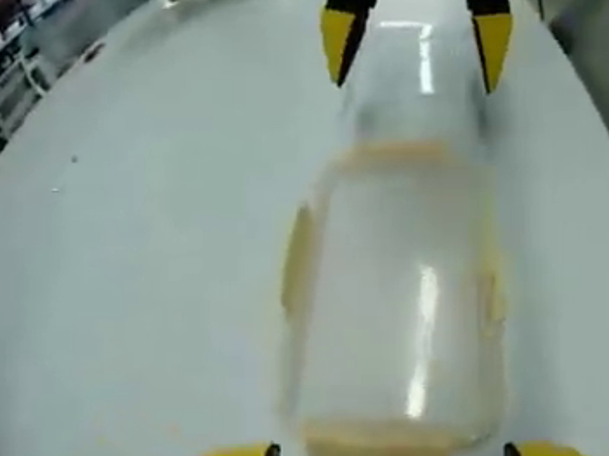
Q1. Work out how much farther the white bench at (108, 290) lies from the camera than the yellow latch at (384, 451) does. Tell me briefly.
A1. 121 mm farther.

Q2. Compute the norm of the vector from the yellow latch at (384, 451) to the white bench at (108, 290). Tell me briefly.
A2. Roughly 239 mm in a straight line.

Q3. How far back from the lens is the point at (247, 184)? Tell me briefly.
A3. Estimated at 279 mm.

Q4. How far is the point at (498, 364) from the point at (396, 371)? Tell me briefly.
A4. approx 52 mm

